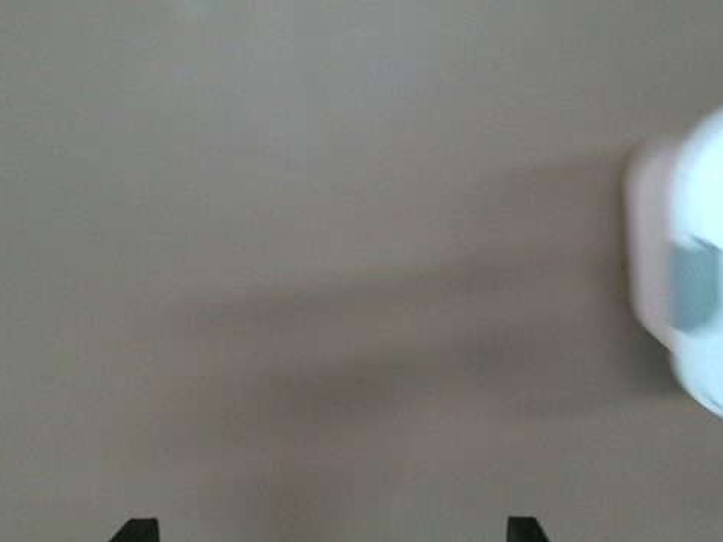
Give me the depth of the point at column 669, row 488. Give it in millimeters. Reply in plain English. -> The distance from the camera to the point at column 669, row 488 is 622 mm.
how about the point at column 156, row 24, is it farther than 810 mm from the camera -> No
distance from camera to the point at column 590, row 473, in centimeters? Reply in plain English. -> The z-distance from the camera to the point at column 590, row 473 is 61.4 cm.
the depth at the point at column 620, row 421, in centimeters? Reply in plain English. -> Seen from the camera, the point at column 620, row 421 lies at a depth of 59.5 cm.
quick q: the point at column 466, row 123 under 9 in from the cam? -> No
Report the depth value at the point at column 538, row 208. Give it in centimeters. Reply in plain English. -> The point at column 538, row 208 lies at roughly 54.3 cm from the camera.
